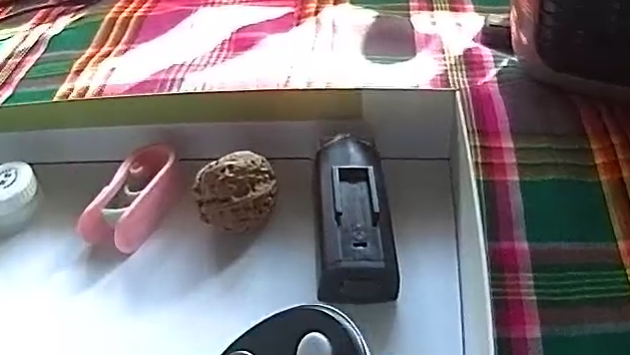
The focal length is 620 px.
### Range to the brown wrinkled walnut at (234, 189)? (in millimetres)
approx. 217 mm

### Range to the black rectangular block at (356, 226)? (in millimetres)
approx. 202 mm

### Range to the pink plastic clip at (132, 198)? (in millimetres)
approx. 240 mm

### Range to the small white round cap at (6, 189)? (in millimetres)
approx. 242 mm

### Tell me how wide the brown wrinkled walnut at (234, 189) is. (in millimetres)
approx. 31 mm

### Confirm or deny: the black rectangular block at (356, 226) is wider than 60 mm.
no

